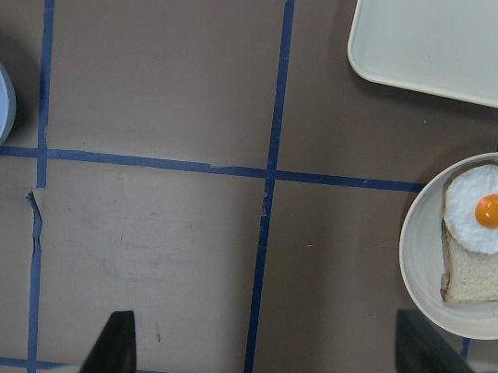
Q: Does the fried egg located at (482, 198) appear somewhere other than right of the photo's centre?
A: no
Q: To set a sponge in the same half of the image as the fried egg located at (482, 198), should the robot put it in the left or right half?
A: right
